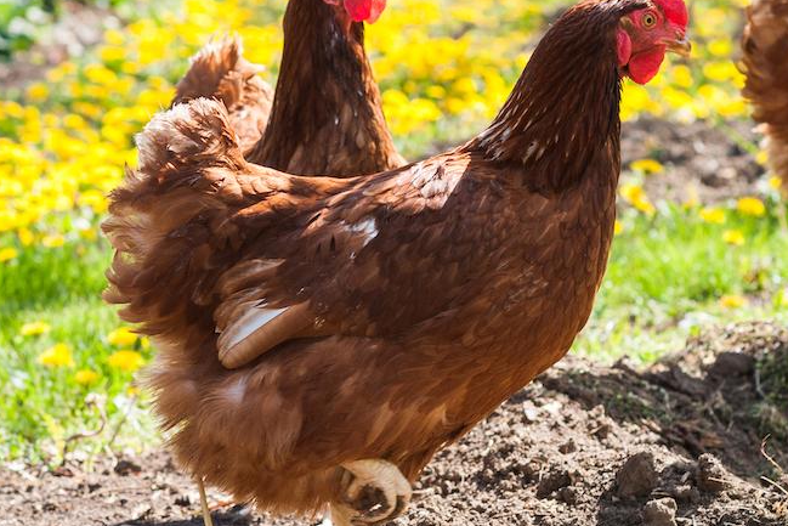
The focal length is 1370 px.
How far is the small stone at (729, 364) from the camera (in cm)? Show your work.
Opposite edges: (710, 365), (755, 365)
Physical size ~ 14.7 cm
Size in pixels = 755 - 710 = 45 px
Depth = focal length * physical size / size in pixels = 1370 * 14.7 / 45 = 447.5 cm
